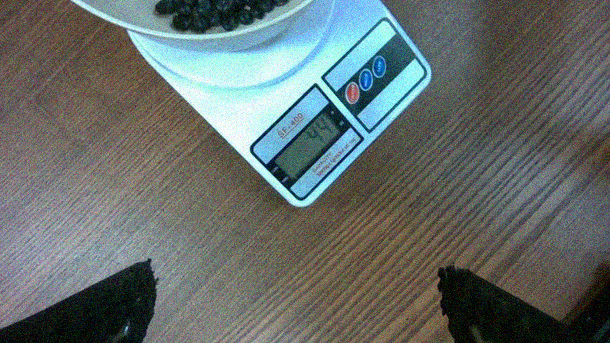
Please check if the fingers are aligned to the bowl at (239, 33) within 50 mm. no
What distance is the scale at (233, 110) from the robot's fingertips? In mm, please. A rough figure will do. around 149 mm
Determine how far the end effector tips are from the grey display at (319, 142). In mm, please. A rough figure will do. around 144 mm
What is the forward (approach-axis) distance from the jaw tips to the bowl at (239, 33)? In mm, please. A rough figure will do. around 77 mm
